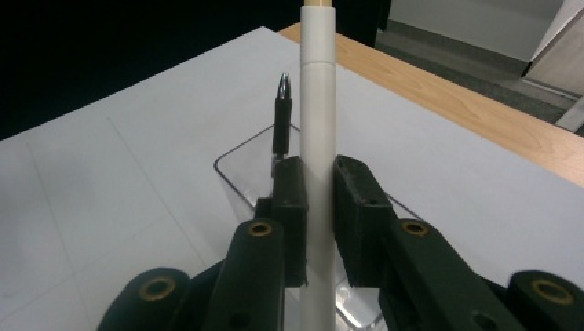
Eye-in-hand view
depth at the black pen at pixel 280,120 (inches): 7.9
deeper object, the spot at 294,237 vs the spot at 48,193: spot at 48,193
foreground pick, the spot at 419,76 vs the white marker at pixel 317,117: white marker at pixel 317,117
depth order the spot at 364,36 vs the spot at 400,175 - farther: spot at 364,36
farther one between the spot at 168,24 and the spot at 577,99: spot at 577,99
